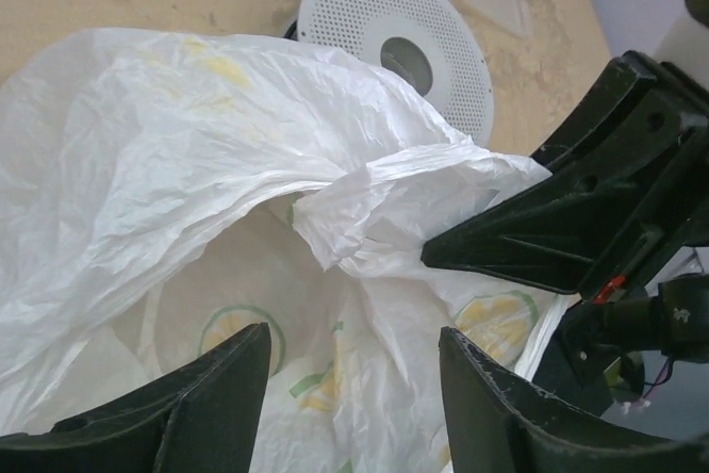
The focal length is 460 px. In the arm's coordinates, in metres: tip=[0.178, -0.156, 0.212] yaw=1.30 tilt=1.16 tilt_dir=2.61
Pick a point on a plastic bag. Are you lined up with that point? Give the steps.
Plastic bag: pixel (205, 186)
Where the gripper would land if it went straight down: (216, 354)
Offset right in the image ≈ -0.046 m
Offset up in the image ≈ 0.050 m
Image right, in the arm's axes = (cos(yaw), sin(yaw)) = (cos(1.30), sin(1.30)) = (0.267, 0.964)
Image up, in the arm's axes = (-sin(yaw), cos(yaw)) = (-0.964, 0.267)
Move = offset right × image right + offset up × image up = -0.046 × (0.267, 0.964) + 0.050 × (-0.964, 0.267) = (-0.060, -0.031) m
New position = tip + move = (0.178, -0.156) + (-0.060, -0.031) = (0.118, -0.187) m
Length of the move = √((-0.060)² + (-0.031)²) = 0.068 m
Lined up (within 0.02 m)? 0.068 ≥ 0.02, so no
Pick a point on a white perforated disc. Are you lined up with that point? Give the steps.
White perforated disc: pixel (356, 26)
Where the gripper would land if it went straight down: (216, 354)
Offset right in the image ≈ 0.071 m
Offset up in the image ≈ 0.254 m
Image right, in the arm's axes = (cos(yaw), sin(yaw)) = (cos(1.30), sin(1.30)) = (0.267, 0.964)
Image up, in the arm's axes = (-sin(yaw), cos(yaw)) = (-0.964, 0.267)
Move = offset right × image right + offset up × image up = 0.071 × (0.267, 0.964) + 0.254 × (-0.964, 0.267) = (-0.226, 0.136) m
New position = tip + move = (0.178, -0.156) + (-0.226, 0.136) = (-0.048, -0.020) m
Length of the move = √((-0.226)² + 0.136²) = 0.264 m
Lined up (within 0.02 m)? 0.264 ≥ 0.02, so no
